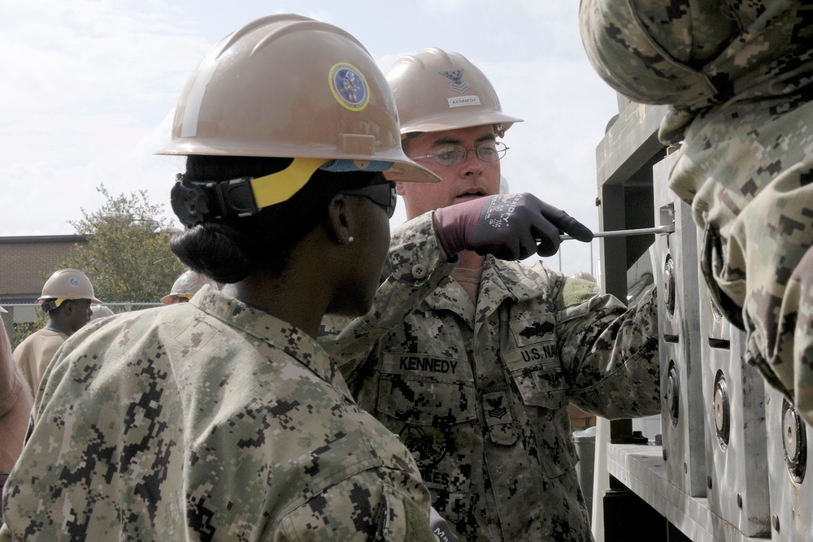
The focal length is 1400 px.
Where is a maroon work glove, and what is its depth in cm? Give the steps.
Location: (506, 226)
Edge pixels: (436, 224), (591, 232)
Span in pixels = √((591 − 436)² + (232 − 224)²) = 155 px
True span ≈ 20.9 cm
Distance from the camera = focal length × true span / span in pixels = 1400 × 20.9 / 155 = 188.8 cm
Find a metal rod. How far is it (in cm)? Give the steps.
Location: (628, 232)
Edge pixels: (559, 238), (674, 228)
Span in pixels = √((674 − 559)² + (238 − 228)²) = 115 px
True span ≈ 15.0 cm
Distance from the camera = focal length × true span / span in pixels = 1400 × 15.0 / 115 = 182.6 cm
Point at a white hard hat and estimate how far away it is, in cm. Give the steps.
Location: (444, 93)
Edge pixels: (387, 75), (520, 119)
Span in pixels = √((520 − 387)² + (119 − 75)²) = 140 px
True span ≈ 22.6 cm
Distance from the camera = focal length × true span / span in pixels = 1400 × 22.6 / 140 = 226.0 cm
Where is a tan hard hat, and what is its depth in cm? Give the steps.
Location: (292, 100)
Edge pixels: (187, 83), (397, 119)
Span in pixels = √((397 − 187)² + (119 − 83)²) = 213 px
True span ≈ 23.3 cm
Distance from the camera = focal length × true span / span in pixels = 1400 × 23.3 / 213 = 153.1 cm
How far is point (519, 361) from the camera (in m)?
2.066
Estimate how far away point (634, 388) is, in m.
1.996
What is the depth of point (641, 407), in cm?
201.9
